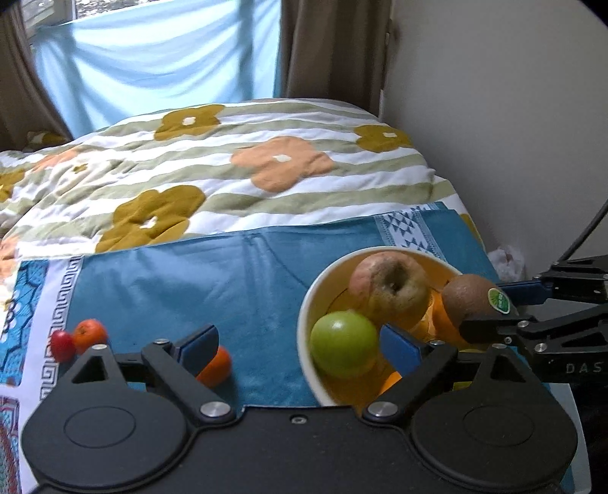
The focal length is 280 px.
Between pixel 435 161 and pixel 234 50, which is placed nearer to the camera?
pixel 435 161

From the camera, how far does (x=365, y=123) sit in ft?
3.289

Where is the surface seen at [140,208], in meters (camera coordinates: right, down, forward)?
(-0.410, -0.142, 0.640)

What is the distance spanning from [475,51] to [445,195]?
0.568 metres

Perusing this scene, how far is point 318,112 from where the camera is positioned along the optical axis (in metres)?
1.009

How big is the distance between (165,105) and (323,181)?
1085mm

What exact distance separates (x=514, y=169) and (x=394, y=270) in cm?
77.3

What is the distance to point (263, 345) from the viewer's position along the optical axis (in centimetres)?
25.0

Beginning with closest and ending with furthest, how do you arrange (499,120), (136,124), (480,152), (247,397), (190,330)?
(247,397), (190,330), (499,120), (480,152), (136,124)

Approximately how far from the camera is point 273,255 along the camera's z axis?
315mm

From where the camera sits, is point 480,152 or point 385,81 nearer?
point 480,152

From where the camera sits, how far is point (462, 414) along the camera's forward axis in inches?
2.11

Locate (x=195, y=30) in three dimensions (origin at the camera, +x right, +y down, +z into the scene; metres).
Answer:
(-0.502, -1.133, 0.952)

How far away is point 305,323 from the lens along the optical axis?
0.228 metres

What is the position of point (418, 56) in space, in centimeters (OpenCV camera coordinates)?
(50.3, -86.9, 87.1)

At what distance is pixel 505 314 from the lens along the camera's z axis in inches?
6.04

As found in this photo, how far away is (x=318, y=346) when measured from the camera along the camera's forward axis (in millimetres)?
208

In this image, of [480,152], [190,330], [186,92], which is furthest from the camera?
[186,92]

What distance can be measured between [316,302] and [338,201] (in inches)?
19.30

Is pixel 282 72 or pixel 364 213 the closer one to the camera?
pixel 364 213

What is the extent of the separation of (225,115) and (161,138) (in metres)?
0.261

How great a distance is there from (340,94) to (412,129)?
43.3 centimetres

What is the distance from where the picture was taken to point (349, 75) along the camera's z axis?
3.872 ft
